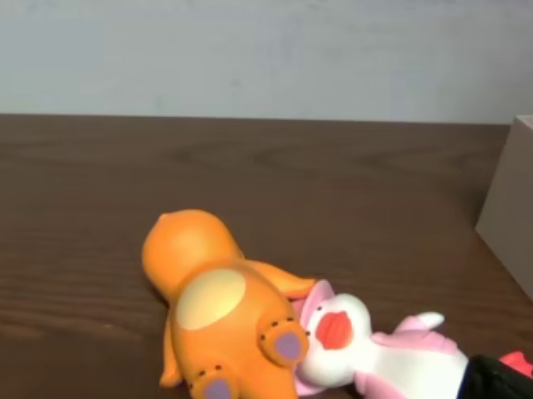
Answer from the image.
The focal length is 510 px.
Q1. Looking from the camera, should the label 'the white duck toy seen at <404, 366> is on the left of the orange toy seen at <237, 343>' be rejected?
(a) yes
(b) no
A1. a

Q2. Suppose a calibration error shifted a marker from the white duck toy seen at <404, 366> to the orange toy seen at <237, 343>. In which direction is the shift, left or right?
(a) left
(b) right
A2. a

